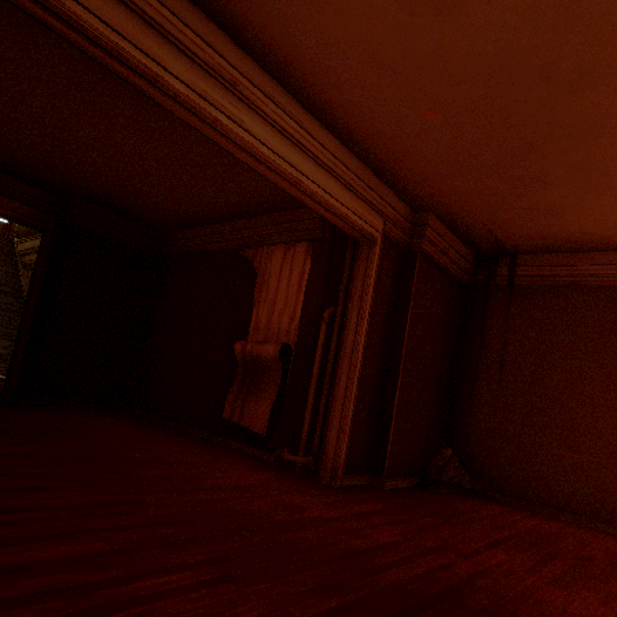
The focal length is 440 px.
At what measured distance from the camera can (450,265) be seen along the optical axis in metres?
7.15

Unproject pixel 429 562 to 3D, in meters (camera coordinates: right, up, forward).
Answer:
(0.88, -1.87, 3.19)

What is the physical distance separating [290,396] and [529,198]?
12.9 ft

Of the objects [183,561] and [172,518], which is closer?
[183,561]

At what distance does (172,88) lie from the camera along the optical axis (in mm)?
3431

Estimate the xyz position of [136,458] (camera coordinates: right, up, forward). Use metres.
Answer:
(-1.90, -1.65, 4.60)

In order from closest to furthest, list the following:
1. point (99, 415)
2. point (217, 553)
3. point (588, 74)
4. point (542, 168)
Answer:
point (217, 553), point (588, 74), point (542, 168), point (99, 415)

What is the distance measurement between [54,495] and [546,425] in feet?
21.1

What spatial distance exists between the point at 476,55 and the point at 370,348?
3.36 metres

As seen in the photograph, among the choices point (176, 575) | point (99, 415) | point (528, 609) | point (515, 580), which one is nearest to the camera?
point (176, 575)

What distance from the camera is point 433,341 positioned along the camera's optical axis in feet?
22.6

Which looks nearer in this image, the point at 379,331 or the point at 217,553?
the point at 217,553

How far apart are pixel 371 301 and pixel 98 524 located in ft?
13.3

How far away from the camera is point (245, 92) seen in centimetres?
397

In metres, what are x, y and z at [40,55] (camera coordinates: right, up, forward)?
(-2.69, 2.51, 4.37)

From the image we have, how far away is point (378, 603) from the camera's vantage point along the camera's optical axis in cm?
233

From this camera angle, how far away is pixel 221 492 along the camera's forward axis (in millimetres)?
3920

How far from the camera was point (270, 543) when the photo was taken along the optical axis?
2.89 m

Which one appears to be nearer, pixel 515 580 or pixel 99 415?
pixel 515 580

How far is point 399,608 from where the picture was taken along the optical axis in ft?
7.66

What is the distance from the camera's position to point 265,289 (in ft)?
23.5

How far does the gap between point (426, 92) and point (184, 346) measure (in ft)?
19.1

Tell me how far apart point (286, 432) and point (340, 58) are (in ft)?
14.7
